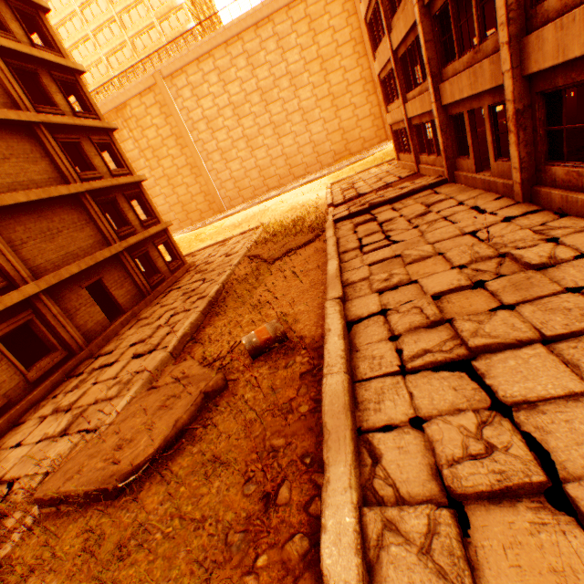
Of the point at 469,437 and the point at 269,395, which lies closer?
the point at 469,437

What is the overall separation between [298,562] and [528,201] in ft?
29.2

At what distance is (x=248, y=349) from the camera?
6.00m

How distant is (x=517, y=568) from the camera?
6.86 ft

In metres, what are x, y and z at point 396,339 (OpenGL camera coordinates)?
(1.70, -0.78, -4.76)

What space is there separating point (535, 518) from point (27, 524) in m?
6.76

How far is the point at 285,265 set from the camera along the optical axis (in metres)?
12.1

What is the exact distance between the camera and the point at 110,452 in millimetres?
4938

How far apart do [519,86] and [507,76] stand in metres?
0.34

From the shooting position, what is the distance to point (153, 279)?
17.0 meters

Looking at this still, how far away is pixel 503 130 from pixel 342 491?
19.4 metres

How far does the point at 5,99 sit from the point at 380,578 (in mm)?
18983

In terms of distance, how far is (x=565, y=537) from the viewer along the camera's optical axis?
2.14 meters

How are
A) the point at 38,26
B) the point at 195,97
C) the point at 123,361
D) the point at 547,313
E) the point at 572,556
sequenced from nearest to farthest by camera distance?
1. the point at 572,556
2. the point at 547,313
3. the point at 123,361
4. the point at 38,26
5. the point at 195,97

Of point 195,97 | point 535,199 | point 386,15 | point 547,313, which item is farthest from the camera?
point 195,97

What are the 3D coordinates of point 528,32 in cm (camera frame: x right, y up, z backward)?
(477, 523, -588)

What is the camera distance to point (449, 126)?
10898 millimetres

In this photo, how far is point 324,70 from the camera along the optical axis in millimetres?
34969

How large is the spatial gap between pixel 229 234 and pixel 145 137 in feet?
81.6

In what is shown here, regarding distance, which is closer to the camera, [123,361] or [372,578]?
[372,578]

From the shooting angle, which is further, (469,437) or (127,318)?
(127,318)

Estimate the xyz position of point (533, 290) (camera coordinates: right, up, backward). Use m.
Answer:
(3.67, 0.02, -4.44)

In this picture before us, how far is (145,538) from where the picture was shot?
117 inches
